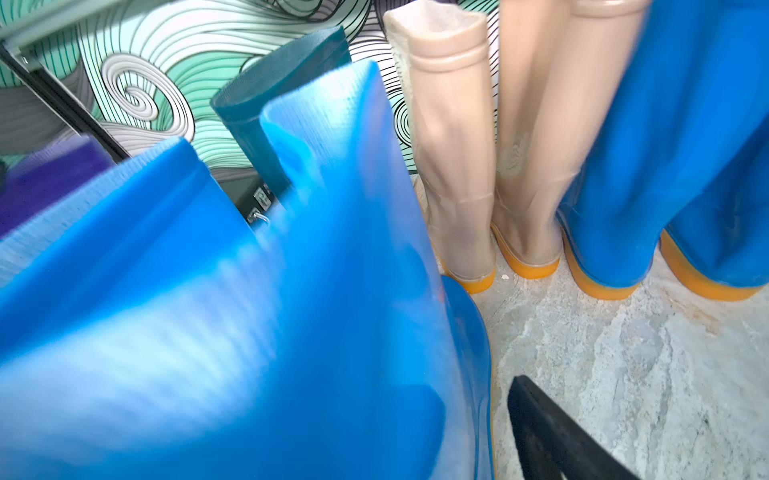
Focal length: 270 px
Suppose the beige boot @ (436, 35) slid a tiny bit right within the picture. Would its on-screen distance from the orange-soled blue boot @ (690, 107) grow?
No.
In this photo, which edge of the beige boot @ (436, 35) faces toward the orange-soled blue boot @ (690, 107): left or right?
Right.
